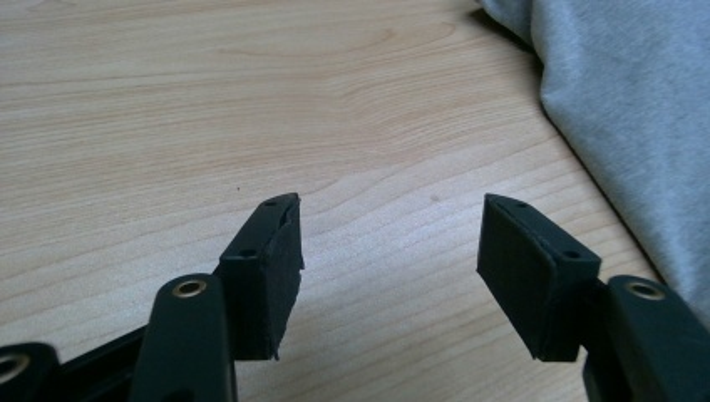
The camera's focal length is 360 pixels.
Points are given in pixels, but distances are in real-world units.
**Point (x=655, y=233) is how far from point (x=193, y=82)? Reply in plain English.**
Best guess: 215 millimeters.

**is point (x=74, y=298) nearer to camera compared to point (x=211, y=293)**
nope

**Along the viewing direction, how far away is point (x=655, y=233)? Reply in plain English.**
147 millimeters, roughly.

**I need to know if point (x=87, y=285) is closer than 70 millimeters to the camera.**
nope

